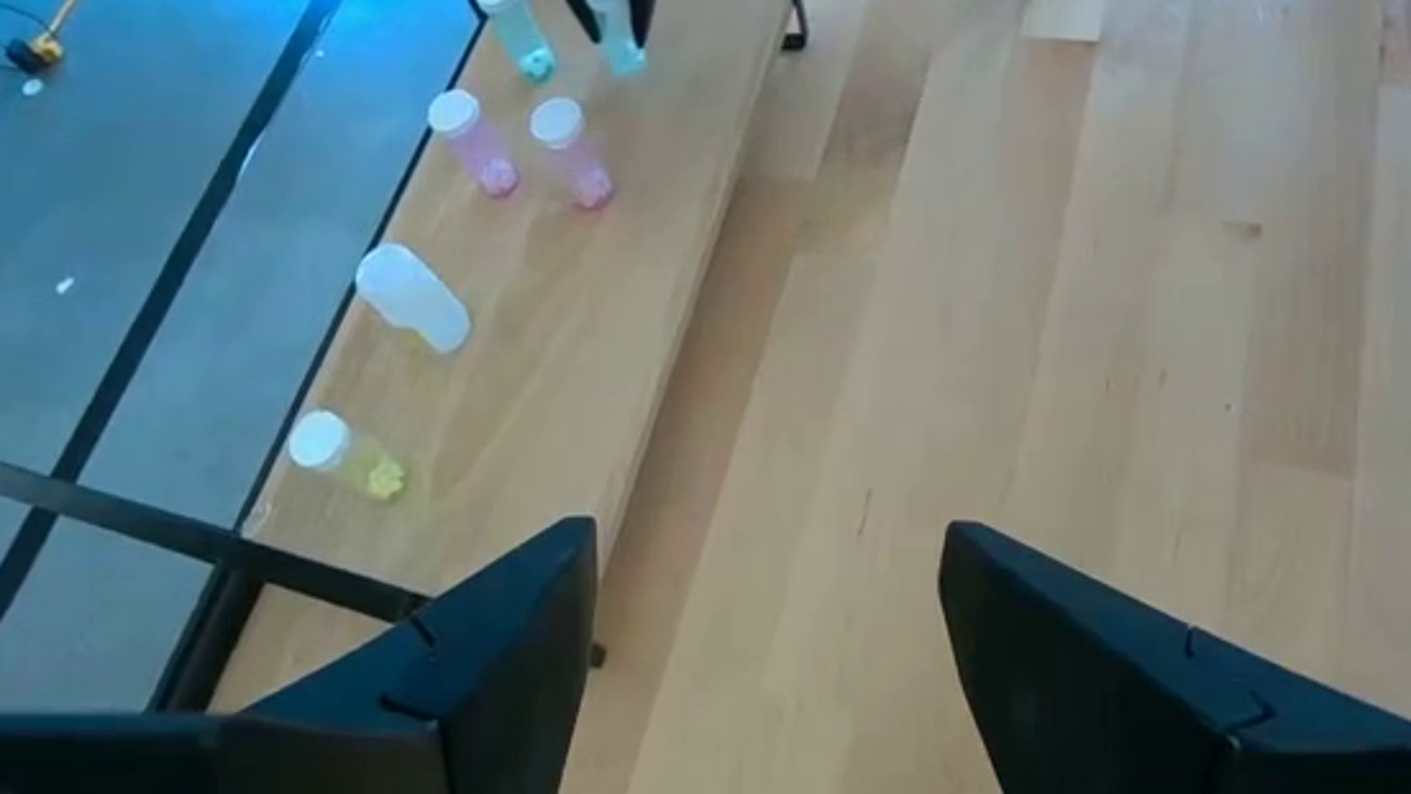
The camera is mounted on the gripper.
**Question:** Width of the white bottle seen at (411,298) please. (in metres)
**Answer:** around 0.033 metres

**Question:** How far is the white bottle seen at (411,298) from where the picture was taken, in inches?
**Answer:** around 15.9 inches

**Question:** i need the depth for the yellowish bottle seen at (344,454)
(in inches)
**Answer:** around 14.8 inches

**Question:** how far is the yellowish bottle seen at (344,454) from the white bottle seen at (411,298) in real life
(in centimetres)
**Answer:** around 8.3 centimetres

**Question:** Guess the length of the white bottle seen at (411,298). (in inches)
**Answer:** around 2.7 inches

